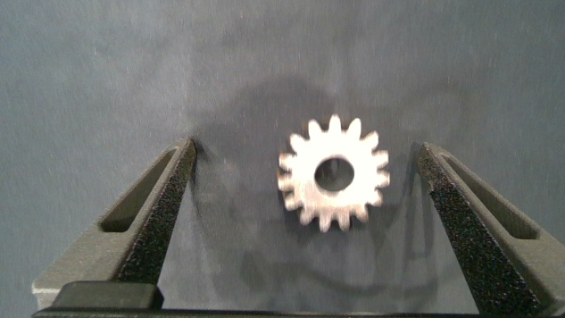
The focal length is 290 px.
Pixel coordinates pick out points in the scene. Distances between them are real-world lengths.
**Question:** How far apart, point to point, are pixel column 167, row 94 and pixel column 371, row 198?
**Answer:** 101 mm.

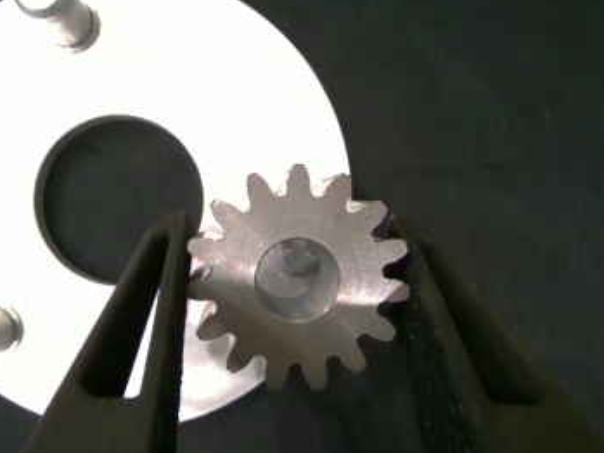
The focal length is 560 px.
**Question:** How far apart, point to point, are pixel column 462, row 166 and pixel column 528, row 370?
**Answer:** 106 mm.

